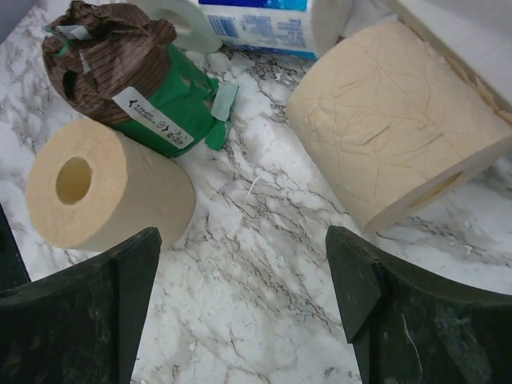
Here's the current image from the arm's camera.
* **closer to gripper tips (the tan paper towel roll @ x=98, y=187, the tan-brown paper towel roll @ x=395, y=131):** The tan-brown paper towel roll
